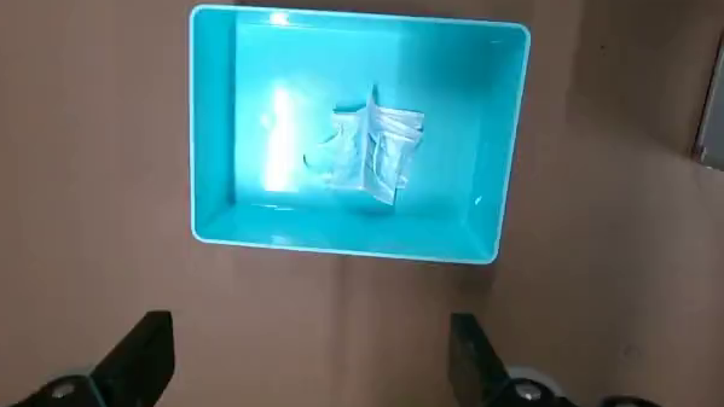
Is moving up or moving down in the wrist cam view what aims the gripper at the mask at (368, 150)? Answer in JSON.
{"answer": "up"}

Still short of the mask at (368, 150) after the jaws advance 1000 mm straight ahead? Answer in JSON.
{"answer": false}

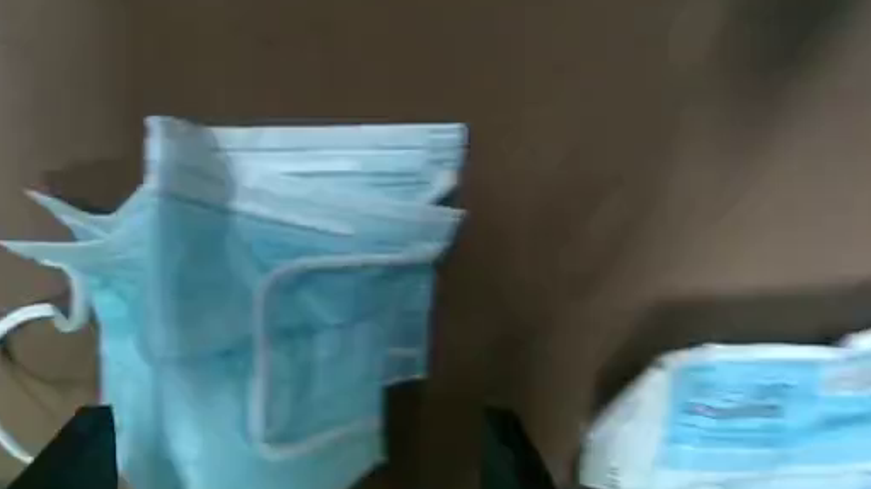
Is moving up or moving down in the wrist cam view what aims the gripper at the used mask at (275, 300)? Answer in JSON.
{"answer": "up"}

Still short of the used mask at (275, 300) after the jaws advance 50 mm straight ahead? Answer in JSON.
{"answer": false}

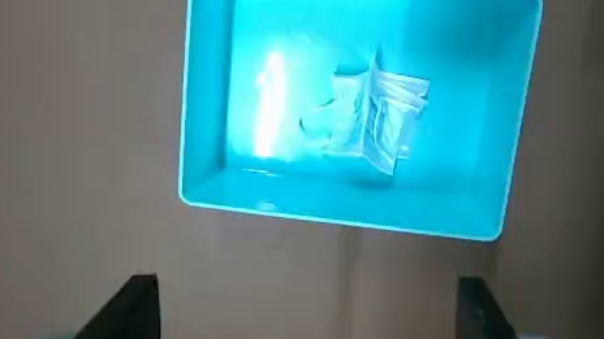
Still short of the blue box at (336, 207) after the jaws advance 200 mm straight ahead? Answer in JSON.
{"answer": true}

